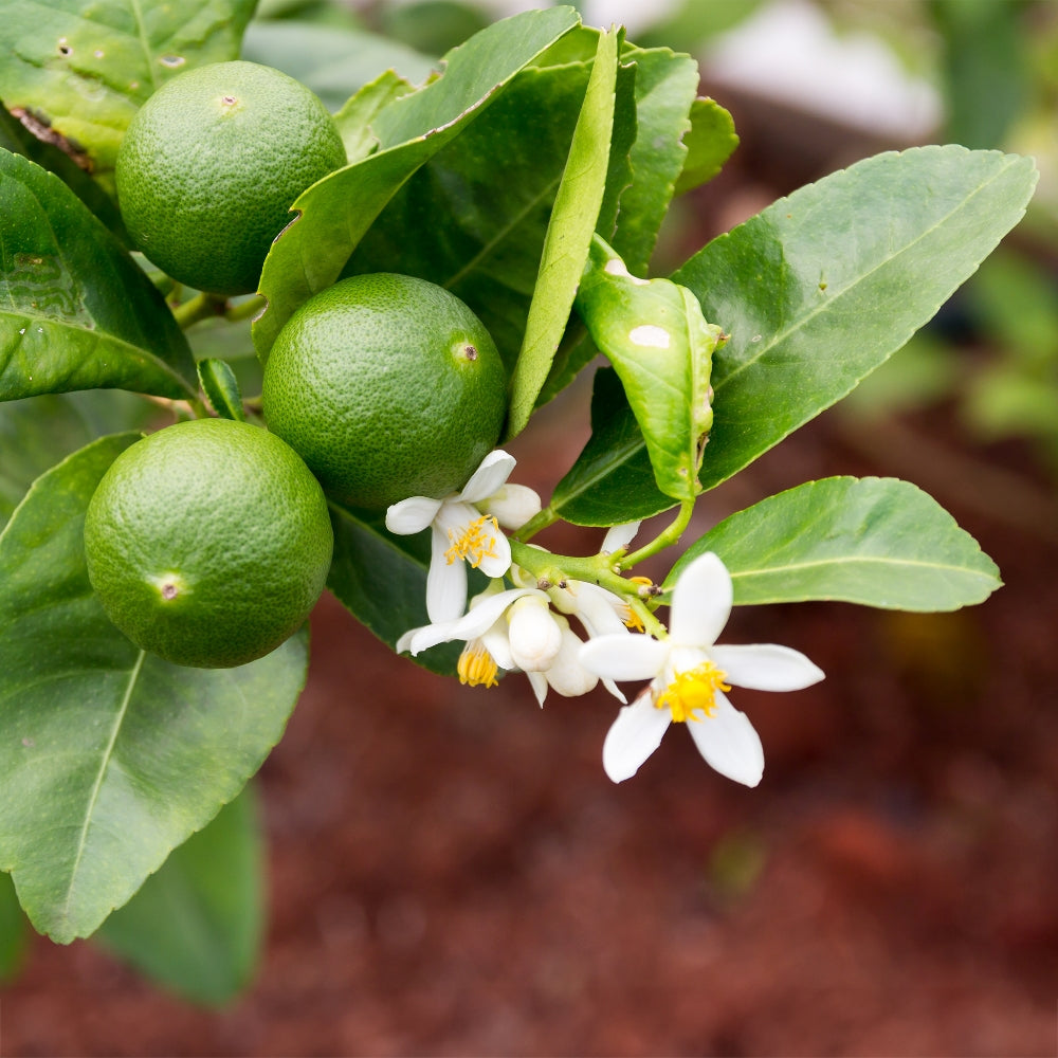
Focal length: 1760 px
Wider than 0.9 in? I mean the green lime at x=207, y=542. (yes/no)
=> yes
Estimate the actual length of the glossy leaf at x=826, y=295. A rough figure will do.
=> 4 in
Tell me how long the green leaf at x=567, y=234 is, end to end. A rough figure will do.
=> 3 in
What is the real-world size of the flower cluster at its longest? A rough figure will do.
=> 3 in
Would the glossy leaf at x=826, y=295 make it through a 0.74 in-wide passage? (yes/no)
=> no
